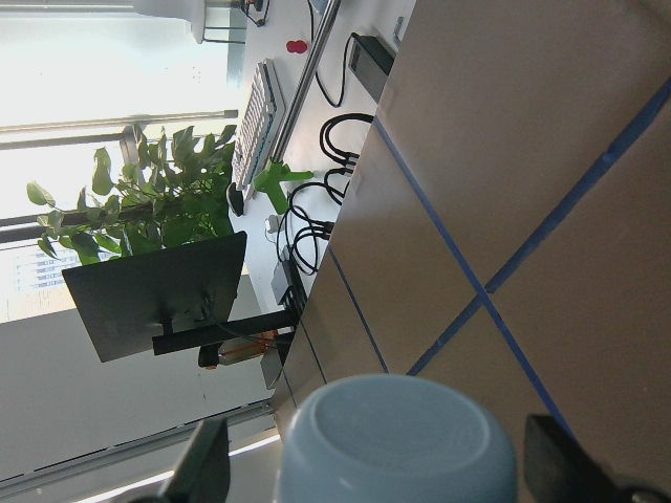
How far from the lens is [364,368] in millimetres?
700

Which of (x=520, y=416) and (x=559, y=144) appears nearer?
(x=559, y=144)

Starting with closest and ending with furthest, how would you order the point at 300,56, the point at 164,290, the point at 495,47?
the point at 495,47 → the point at 300,56 → the point at 164,290

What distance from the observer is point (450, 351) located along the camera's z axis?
49.8cm

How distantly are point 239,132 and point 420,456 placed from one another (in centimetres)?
125.6

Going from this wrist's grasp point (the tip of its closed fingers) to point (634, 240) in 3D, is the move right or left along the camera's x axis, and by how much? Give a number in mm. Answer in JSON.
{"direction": "right", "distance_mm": 170}

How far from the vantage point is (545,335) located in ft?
1.237

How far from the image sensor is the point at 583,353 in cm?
34.7

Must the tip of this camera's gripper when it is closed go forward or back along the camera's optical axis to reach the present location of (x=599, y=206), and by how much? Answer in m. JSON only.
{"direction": "forward", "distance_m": 0.155}

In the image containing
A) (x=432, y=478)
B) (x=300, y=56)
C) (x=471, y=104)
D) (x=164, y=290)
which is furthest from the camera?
(x=164, y=290)

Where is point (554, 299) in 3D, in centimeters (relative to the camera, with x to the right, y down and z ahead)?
(16.1, 3.6, 36.3)

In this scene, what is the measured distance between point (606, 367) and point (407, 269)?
9.57 inches

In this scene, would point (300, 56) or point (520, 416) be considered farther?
point (300, 56)

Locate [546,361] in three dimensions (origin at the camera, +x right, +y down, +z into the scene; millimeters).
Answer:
(163, 86, 381)

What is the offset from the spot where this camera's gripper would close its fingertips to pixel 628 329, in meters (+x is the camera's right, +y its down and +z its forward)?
(0.175, -0.007, 0.152)

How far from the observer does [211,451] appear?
126 mm

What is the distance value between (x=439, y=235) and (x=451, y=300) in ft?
0.213

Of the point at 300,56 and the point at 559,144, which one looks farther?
the point at 300,56

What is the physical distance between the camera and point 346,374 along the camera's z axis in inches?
30.04

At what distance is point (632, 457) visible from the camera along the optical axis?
0.326 metres

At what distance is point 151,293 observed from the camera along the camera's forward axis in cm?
95.3

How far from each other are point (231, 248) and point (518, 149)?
0.668 meters

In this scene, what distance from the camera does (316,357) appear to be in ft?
2.887

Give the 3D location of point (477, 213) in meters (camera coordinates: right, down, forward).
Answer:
(0.121, -0.033, 0.422)

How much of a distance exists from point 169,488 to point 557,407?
34.7cm

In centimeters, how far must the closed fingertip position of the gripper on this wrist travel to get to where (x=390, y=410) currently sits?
4.3

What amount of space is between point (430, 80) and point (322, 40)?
27.9 centimetres
